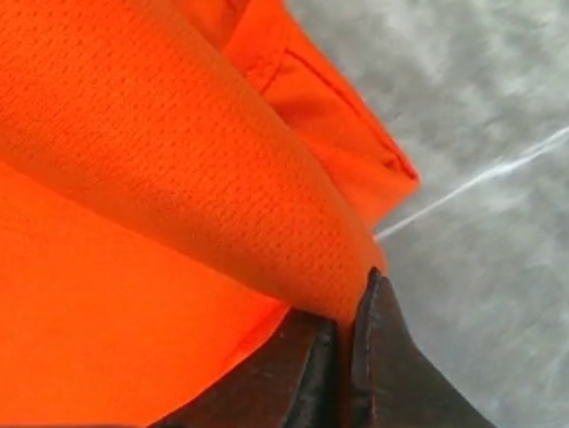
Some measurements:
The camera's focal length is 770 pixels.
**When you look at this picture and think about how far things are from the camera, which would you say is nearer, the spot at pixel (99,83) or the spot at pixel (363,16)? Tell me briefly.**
That's the spot at pixel (99,83).

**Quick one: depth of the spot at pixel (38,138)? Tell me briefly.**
Around 120 millimeters.

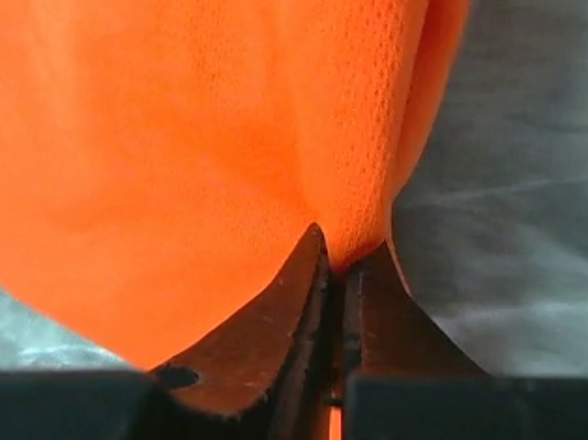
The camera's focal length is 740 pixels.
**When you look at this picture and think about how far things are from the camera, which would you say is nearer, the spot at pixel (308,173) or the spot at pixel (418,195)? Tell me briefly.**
That's the spot at pixel (308,173).

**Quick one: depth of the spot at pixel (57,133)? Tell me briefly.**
Around 206 millimeters.

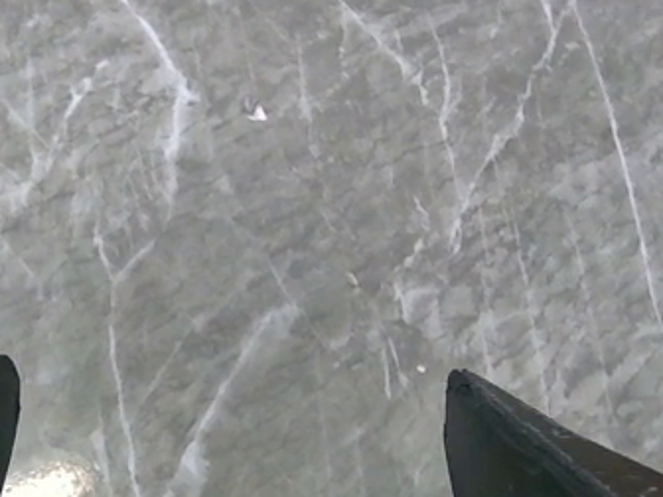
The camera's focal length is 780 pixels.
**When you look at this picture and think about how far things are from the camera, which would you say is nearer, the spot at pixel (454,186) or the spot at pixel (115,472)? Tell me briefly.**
That's the spot at pixel (115,472).

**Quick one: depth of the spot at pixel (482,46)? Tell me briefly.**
Around 471 millimeters.

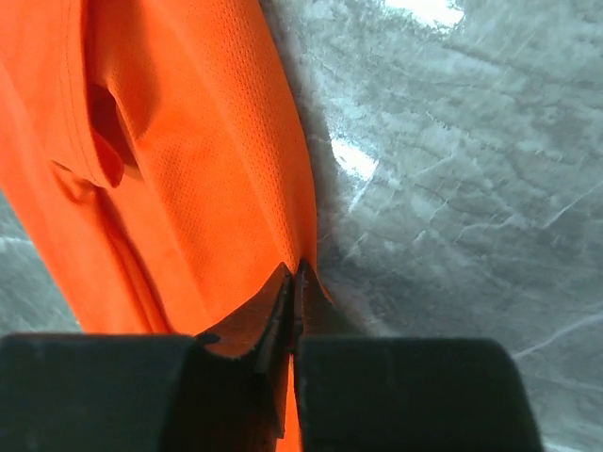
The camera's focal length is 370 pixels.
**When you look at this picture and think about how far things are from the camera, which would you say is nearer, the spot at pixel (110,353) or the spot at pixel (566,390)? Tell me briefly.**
That's the spot at pixel (110,353).

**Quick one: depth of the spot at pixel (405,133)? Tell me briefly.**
Around 112 millimeters.

